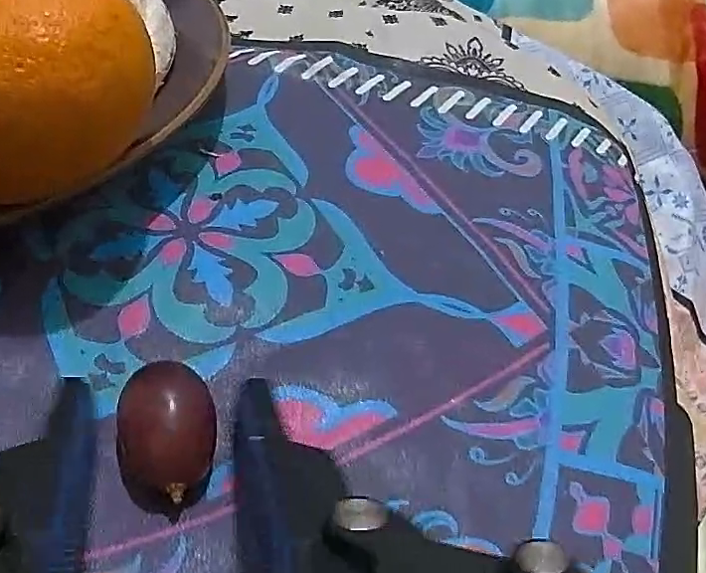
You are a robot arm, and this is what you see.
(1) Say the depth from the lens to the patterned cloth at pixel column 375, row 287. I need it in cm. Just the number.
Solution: 15.5
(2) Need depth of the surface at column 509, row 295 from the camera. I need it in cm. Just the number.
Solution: 15.9
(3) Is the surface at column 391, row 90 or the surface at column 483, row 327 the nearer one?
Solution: surface at column 483, row 327
